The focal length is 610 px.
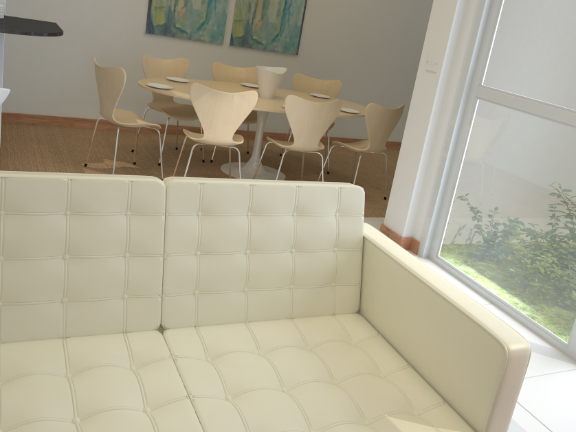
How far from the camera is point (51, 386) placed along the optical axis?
5.62ft

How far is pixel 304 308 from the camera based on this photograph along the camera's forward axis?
90.1 inches

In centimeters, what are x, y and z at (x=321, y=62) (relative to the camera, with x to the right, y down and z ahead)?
(39, -181, 707)

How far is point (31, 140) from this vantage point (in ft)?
18.1

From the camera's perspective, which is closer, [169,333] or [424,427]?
[424,427]

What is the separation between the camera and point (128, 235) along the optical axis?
198 centimetres

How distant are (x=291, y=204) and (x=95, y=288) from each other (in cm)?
73

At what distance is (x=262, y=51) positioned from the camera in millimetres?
6723

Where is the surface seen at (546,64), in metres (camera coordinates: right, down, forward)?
(1.49, -0.87, 3.42)

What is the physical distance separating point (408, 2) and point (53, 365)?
6.58 metres

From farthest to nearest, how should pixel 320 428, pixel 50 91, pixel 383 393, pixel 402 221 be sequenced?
1. pixel 50 91
2. pixel 402 221
3. pixel 383 393
4. pixel 320 428

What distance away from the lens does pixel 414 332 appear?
2.09 metres

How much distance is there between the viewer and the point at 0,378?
174 cm

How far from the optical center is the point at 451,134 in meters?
4.05

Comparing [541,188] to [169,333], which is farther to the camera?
[541,188]

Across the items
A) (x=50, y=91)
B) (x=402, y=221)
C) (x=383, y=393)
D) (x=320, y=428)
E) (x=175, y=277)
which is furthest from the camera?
(x=50, y=91)

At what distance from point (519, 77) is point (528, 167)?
0.56 meters

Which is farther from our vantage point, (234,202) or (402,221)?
(402,221)

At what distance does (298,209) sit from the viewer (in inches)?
88.6

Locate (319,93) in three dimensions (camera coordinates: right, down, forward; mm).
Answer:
(336, -1286, 6331)

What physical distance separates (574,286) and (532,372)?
555mm

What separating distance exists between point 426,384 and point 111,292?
107cm

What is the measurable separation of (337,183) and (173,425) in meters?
1.10
